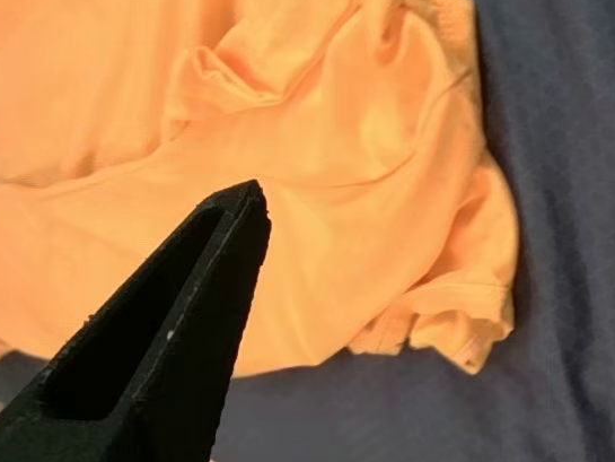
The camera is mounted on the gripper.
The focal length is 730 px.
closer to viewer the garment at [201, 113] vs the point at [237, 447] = the garment at [201, 113]
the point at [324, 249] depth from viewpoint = 35 cm
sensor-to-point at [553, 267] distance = 27 cm
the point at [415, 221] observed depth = 29 cm
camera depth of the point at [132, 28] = 42 cm
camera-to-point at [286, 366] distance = 38 cm
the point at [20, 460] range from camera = 8 cm
